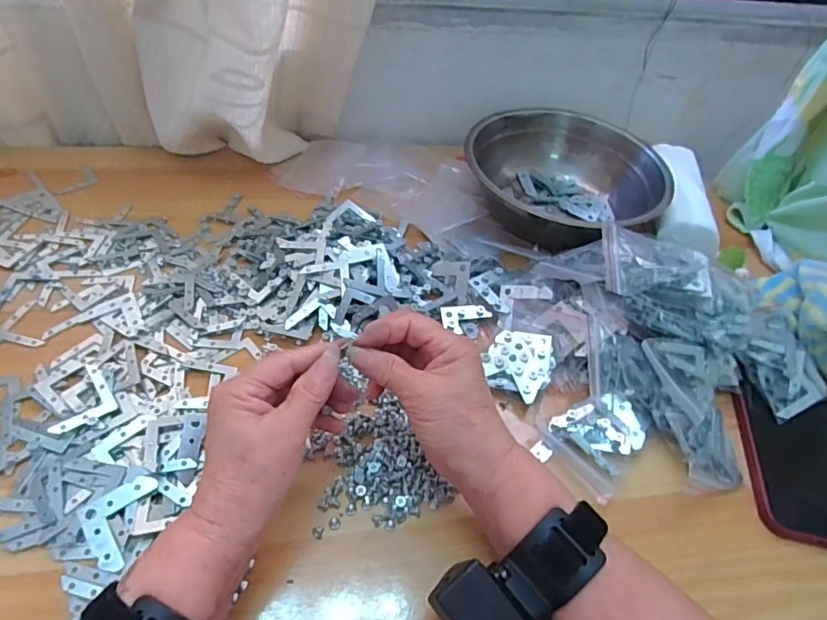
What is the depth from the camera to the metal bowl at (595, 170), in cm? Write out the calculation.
Opposite edges: (472, 174), (672, 174)
Physical span across the view ≈ 21.9 cm
Span in the image = 672 - 472 = 200 px
Focal length ≈ 510 px
Depth = focal length · physical span / span in the image = 510 · 21.9 / 200 = 55.8 cm
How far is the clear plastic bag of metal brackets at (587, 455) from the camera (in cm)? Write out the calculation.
Opposite edges: (549, 420), (614, 492)
Physical span across the view ≈ 7.1 cm
Span in the image = √((614 - 549)² + (492 - 420)²) = 97 px
Depth = focal length · physical span / span in the image = 510 · 7.1 / 97 = 37.3 cm
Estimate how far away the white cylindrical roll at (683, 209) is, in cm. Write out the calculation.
Opposite edges: (683, 146), (688, 247)
Physical span across the view ≈ 11.2 cm
Span in the image = √((688 - 683)² + (247 - 146)²) = 101 px
Depth = focal length · physical span / span in the image = 510 · 11.2 / 101 = 56.6 cm
